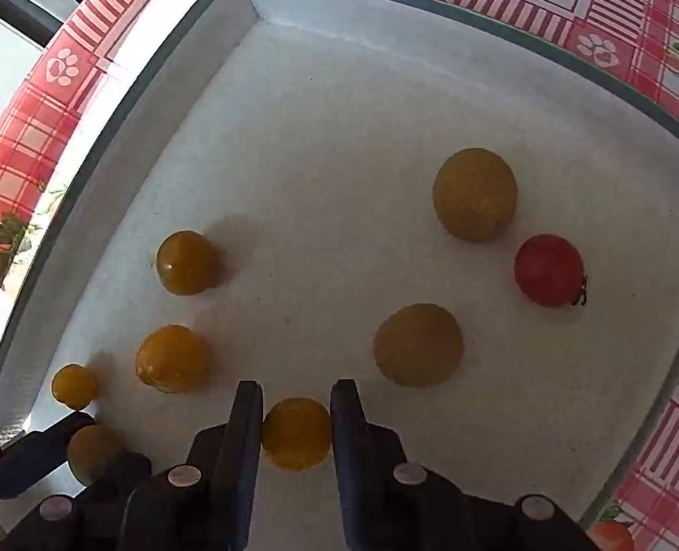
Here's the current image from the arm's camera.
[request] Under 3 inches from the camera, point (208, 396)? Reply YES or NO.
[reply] NO
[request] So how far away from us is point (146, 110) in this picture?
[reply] 6.2 inches
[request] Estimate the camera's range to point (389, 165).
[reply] 5.8 inches
